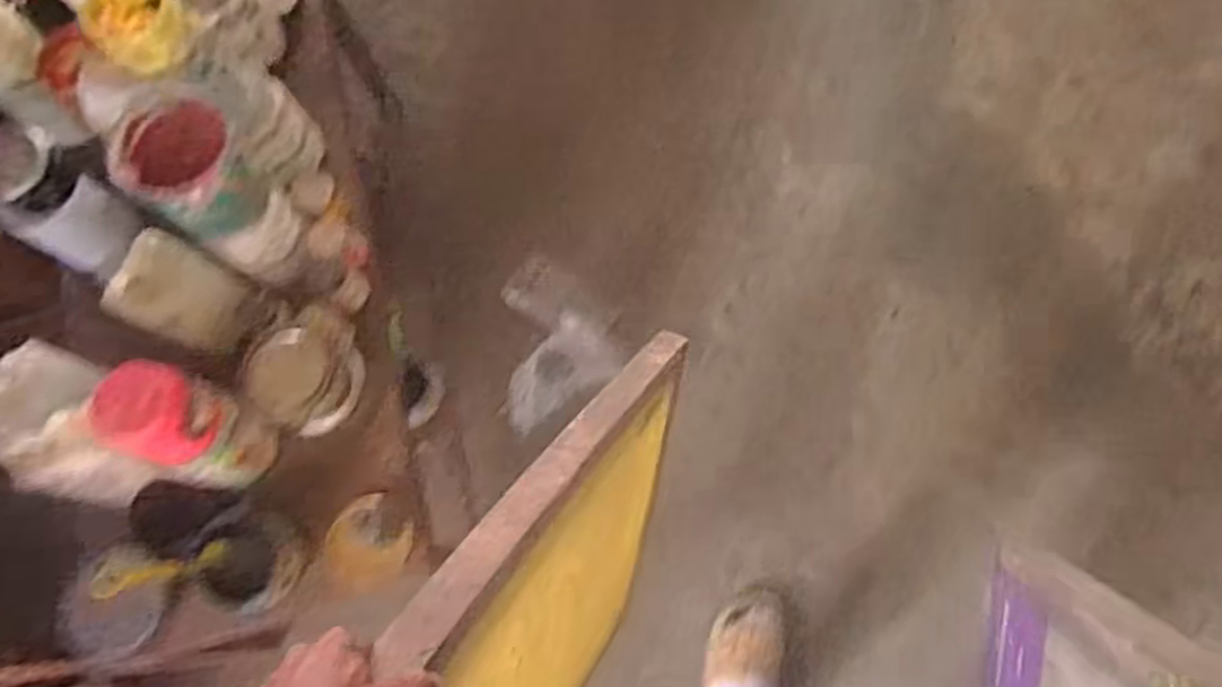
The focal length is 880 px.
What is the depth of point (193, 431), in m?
0.95
